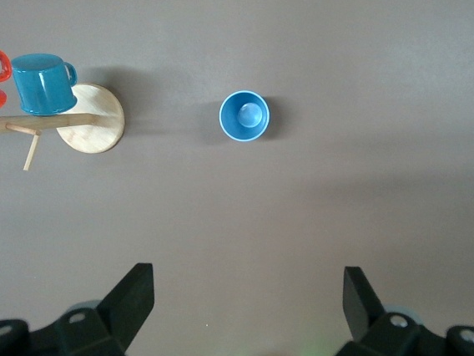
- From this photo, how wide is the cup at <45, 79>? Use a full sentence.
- Side to side, the width of the cup at <45, 79> is about 9 cm.
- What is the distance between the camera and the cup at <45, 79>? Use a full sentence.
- The distance from the camera to the cup at <45, 79> is 45 cm.
